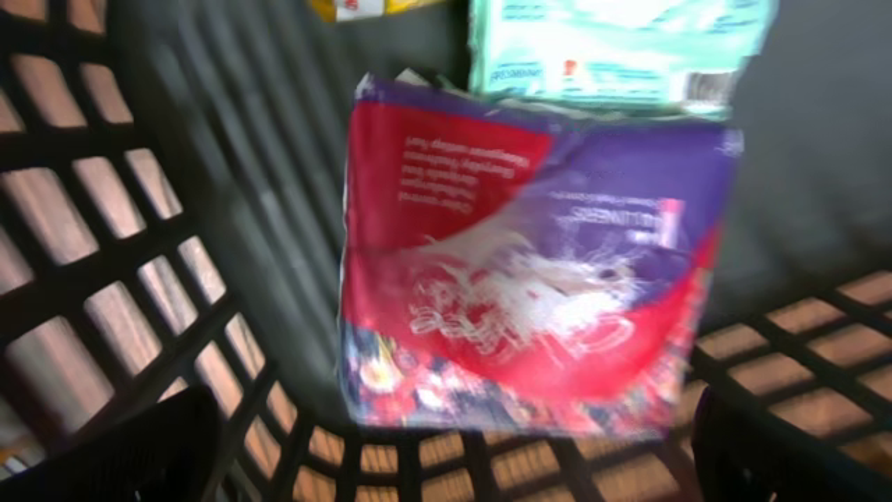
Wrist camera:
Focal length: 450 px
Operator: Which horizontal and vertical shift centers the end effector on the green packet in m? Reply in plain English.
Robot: Shift it 0.073 metres to the right and 0.064 metres up.
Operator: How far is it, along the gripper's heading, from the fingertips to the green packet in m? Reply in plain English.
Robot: It's 0.105 metres.
